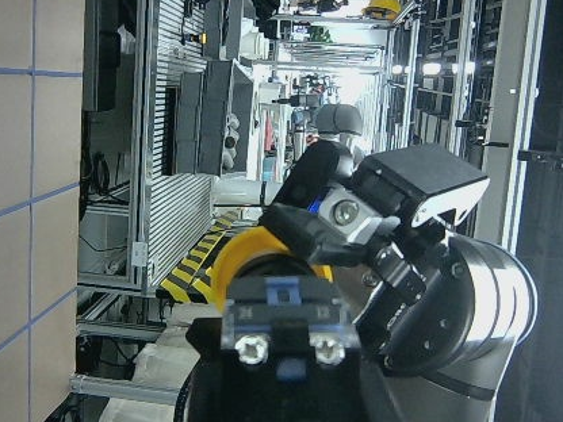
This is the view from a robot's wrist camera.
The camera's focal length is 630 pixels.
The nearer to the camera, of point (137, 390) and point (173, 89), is point (137, 390).
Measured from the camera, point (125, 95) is 2.18 metres away.
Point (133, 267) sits 2.10 metres from the camera.
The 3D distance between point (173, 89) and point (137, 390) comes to 1.12 metres.
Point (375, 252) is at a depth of 0.24 metres.
